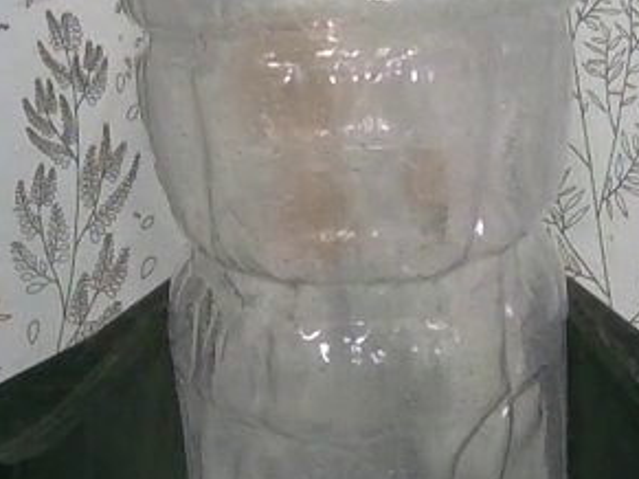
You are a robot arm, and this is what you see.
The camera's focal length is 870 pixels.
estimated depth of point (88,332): 25.6 centimeters
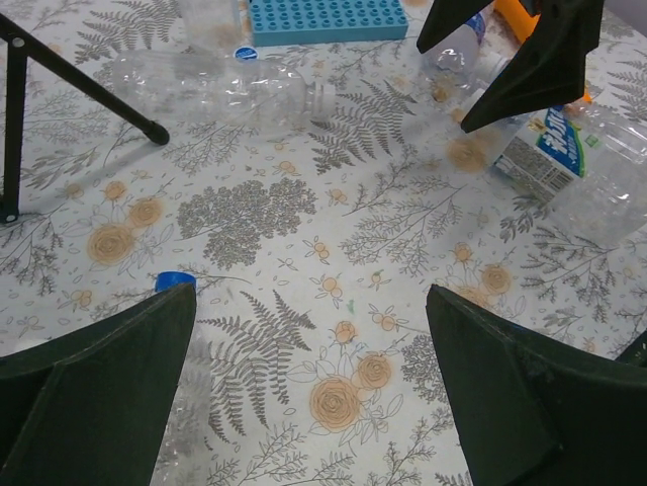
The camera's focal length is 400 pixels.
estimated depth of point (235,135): 41.2 centimeters
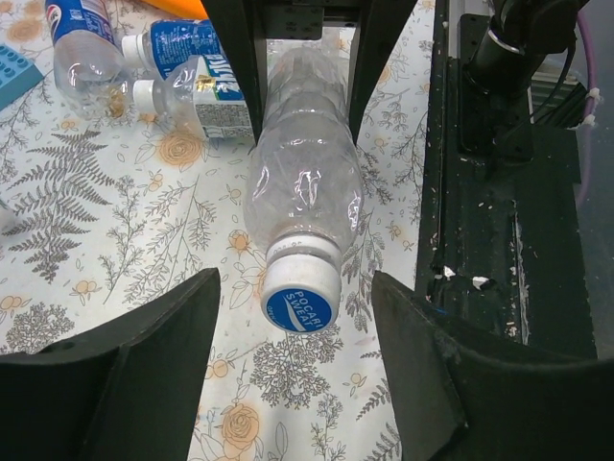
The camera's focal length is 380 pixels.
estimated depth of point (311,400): 27.4 centimeters
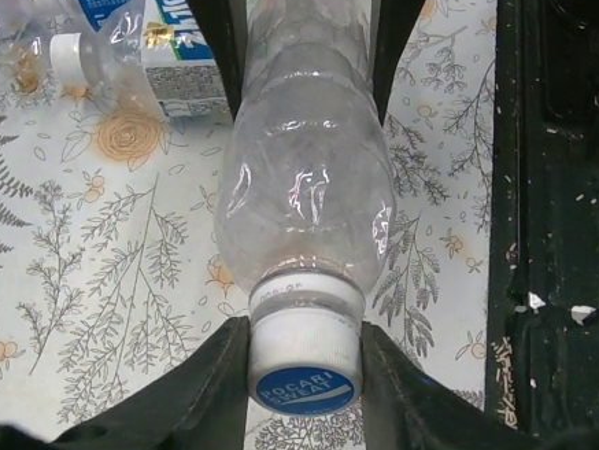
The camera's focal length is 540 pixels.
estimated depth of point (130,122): 36.1 centimeters
